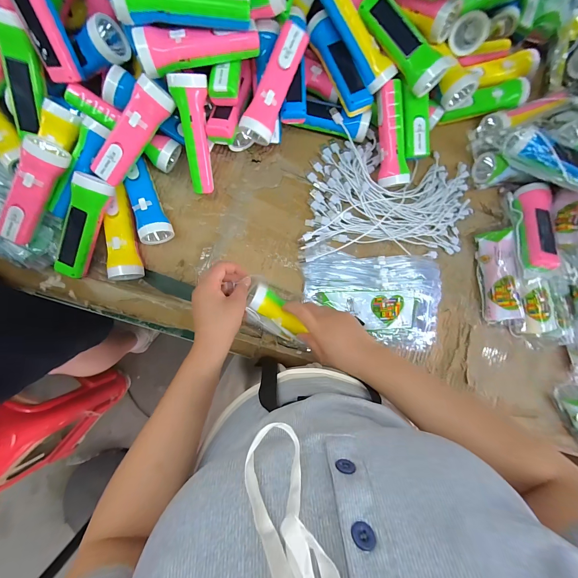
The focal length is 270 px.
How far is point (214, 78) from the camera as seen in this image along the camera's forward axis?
0.395 meters

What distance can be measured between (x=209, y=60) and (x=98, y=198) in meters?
0.259

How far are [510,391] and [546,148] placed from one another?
17.44 inches

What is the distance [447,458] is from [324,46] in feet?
1.900

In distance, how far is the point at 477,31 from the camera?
44.2 centimetres

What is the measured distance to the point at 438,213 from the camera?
498 millimetres

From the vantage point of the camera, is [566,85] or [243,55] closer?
[243,55]

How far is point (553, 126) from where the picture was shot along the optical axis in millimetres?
528

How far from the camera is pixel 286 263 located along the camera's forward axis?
510mm

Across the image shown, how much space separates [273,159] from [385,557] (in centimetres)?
52.8

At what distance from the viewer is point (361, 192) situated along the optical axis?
487mm

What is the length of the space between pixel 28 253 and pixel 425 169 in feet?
2.329

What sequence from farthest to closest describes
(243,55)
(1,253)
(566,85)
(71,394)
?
(71,394) → (566,85) → (1,253) → (243,55)

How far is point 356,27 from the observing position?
16.41 inches

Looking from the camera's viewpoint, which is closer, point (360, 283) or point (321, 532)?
point (321, 532)

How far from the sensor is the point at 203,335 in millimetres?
334

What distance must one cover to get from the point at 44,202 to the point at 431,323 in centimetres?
68.1

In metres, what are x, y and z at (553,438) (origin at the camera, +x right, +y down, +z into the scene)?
(0.525, 0.297, 0.545)

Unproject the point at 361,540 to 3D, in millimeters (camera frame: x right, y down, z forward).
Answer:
(37, 129, 141)

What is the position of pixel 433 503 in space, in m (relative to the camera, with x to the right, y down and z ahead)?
(0.082, 0.123, 0.157)

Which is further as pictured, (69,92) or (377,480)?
(69,92)

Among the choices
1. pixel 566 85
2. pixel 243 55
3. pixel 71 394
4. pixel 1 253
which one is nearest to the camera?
pixel 243 55

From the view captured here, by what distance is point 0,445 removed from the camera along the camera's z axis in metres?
0.683
